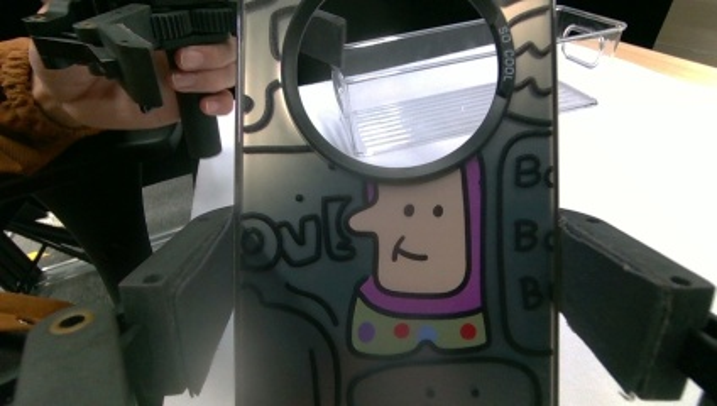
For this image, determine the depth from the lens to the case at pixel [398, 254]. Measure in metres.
0.084 meters
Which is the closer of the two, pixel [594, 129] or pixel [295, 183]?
pixel [295, 183]
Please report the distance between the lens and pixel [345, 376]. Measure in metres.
0.083 meters
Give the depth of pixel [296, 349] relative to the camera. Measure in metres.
0.084 meters
